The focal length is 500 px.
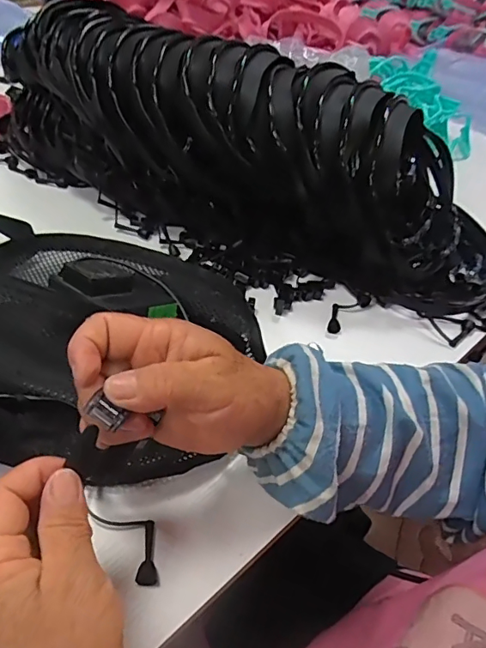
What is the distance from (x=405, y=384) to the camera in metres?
0.31

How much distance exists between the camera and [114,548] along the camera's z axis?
0.28m

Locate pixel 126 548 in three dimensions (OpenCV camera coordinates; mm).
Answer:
(-69, 133, 276)

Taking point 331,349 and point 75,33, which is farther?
point 75,33

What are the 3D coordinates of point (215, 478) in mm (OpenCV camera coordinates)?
(-18, 102, 315)

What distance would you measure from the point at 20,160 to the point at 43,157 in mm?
53

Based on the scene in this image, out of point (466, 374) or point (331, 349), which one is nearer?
point (466, 374)

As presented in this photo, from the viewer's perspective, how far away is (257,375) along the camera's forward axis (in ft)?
0.84

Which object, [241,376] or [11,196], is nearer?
[241,376]

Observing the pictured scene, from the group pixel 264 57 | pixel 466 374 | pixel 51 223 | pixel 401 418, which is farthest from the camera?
pixel 51 223

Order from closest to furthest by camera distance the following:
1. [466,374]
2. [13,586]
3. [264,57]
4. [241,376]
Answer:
[13,586] → [241,376] → [466,374] → [264,57]

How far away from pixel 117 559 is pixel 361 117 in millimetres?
401

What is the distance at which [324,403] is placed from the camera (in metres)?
0.27

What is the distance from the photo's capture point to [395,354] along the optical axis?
443mm

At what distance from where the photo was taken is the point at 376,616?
0.35 metres

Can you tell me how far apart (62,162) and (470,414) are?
1.561 feet

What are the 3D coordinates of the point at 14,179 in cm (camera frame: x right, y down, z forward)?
(-26.7, -16.4, 58.1)

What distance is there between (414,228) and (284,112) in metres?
0.17

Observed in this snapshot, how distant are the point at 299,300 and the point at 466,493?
0.23 meters

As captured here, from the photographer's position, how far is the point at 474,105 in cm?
85.3

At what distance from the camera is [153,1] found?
2.620ft

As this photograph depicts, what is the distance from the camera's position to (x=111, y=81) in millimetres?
490

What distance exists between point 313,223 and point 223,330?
134 mm
